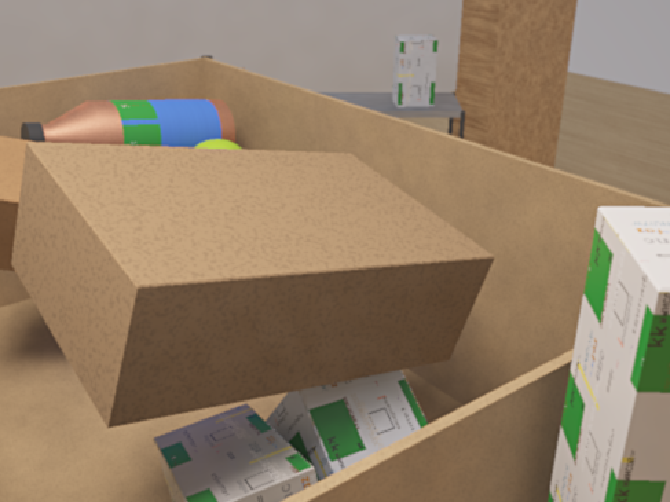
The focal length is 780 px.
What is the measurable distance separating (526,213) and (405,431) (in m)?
0.183

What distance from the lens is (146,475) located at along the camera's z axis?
1.830ft

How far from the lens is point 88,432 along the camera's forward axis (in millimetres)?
601

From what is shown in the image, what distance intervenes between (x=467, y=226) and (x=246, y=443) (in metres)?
0.244

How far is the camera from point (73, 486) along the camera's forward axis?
54.6 centimetres

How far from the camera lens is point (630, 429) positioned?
224 mm

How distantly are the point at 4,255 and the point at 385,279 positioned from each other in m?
0.335

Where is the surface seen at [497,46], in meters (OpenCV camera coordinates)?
(0.498, -0.629, 2.431)

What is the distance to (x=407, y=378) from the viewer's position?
2.206 feet

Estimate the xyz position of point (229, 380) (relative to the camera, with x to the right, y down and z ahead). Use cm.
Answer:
(-5.0, 6.1, 36.6)

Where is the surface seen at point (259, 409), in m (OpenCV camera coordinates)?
(-0.062, 0.129, 0.631)

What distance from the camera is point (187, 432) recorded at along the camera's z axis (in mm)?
472

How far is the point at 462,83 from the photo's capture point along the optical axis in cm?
257.9

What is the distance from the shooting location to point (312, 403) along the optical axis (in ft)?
1.404

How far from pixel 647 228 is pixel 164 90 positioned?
25.73 inches

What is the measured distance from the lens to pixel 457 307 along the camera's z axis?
1.478 ft
